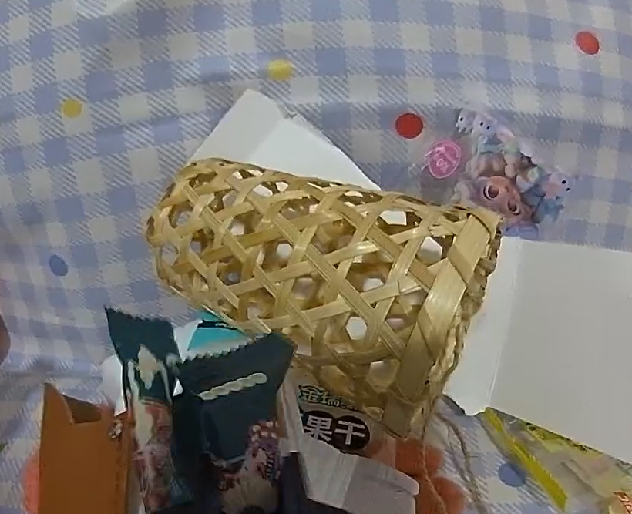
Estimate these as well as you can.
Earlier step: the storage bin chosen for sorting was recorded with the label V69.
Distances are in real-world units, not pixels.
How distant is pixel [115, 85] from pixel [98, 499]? ~19.8cm
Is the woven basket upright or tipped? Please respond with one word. Tipped
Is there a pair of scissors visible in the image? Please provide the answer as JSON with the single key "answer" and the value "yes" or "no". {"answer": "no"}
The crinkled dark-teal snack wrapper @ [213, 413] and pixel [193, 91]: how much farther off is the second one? ~13.4cm
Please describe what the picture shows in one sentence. A tan woven basket lies on its side on a blue-and-white checked cloth with coloured dots, surrounded by dark-teal wrapped snacks, white card or box pieces and other packaging.
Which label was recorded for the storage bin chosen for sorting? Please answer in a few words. Label V69
